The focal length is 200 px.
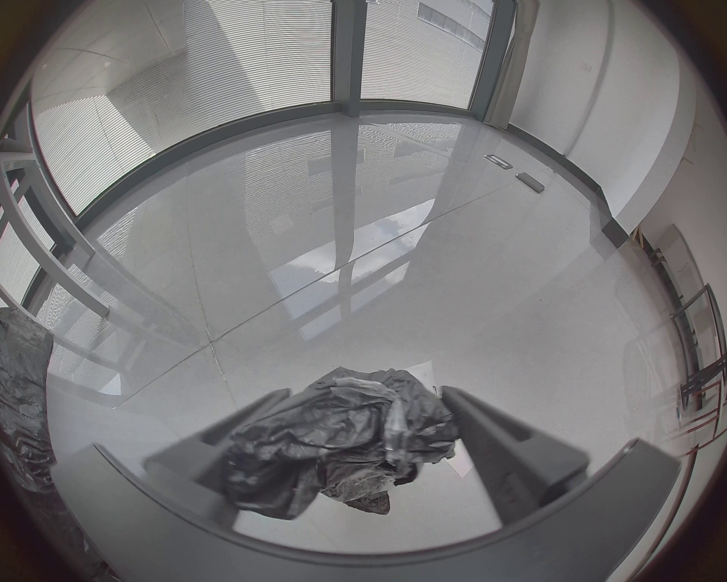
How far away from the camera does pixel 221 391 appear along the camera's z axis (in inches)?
7.46

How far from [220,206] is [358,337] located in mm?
428

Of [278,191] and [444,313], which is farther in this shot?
[278,191]

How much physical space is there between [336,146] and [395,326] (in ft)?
2.030

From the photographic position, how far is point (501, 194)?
0.478 meters

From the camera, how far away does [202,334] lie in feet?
0.729

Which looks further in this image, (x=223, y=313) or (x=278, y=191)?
(x=278, y=191)

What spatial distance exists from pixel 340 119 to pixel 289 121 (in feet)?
0.808

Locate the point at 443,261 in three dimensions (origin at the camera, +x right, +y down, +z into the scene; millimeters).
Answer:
(136, -51, 314)

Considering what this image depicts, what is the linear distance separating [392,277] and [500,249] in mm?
250

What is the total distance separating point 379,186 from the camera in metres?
0.425

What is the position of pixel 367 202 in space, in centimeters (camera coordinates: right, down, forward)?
(1.0, -18.3, 38.6)

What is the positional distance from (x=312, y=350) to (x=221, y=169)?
2.093 ft

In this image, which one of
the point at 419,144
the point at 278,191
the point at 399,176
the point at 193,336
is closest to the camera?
the point at 193,336

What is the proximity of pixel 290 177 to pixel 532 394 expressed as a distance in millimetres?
640

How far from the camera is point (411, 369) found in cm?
22.4

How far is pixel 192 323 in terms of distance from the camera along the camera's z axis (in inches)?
9.00

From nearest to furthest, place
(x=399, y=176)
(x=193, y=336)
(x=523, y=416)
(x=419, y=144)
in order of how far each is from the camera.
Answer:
(x=523, y=416) → (x=193, y=336) → (x=399, y=176) → (x=419, y=144)

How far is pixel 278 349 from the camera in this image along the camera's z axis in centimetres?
22.4

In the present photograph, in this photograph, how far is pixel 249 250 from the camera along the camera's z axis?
30.3cm

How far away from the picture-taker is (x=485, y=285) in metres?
0.293

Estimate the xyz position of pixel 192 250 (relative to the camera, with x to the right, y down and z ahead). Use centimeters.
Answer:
(-32.4, -7.9, 29.9)

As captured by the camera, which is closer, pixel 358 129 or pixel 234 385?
pixel 234 385
